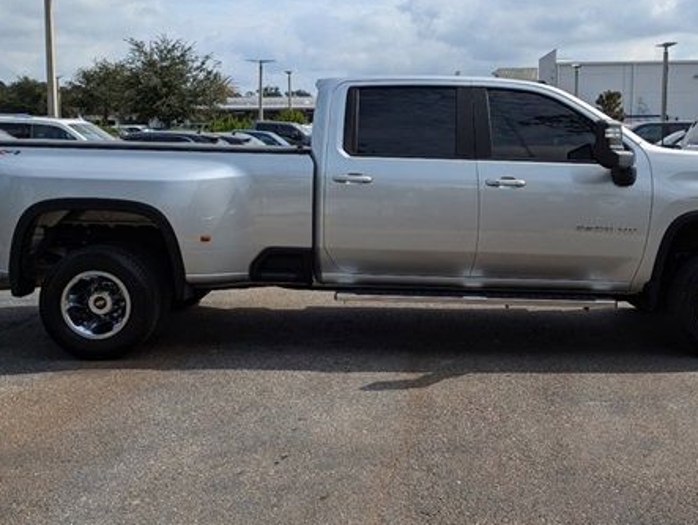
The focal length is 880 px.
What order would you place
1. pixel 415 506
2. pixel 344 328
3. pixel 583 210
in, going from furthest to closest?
pixel 344 328
pixel 583 210
pixel 415 506

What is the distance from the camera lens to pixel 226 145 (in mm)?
6432

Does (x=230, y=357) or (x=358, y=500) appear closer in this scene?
(x=358, y=500)

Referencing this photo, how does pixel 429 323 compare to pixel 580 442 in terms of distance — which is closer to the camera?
pixel 580 442

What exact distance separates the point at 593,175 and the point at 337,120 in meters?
1.87

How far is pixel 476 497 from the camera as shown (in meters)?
4.02

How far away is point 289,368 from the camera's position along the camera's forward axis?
616 centimetres

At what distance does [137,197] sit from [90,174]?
37 cm

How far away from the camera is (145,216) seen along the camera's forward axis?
6245 mm

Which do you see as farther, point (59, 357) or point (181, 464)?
point (59, 357)

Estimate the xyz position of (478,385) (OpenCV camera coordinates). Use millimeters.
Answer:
(839, 796, 5687)

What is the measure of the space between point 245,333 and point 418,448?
2888 millimetres

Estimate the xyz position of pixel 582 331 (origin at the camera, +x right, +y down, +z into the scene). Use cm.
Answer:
(195, 58, 729)

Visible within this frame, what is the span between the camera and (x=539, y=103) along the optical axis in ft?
20.6

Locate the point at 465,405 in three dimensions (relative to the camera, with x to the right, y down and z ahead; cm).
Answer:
(70, 86, 528)

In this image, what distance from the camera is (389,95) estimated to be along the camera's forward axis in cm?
641

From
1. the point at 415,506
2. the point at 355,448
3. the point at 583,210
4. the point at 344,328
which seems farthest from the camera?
the point at 344,328

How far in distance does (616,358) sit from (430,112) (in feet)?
7.43

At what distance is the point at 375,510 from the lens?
3911 mm

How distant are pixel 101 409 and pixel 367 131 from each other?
8.63 feet

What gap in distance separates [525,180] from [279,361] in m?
2.17

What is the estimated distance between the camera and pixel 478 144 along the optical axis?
621cm

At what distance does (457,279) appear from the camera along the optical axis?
20.8 ft
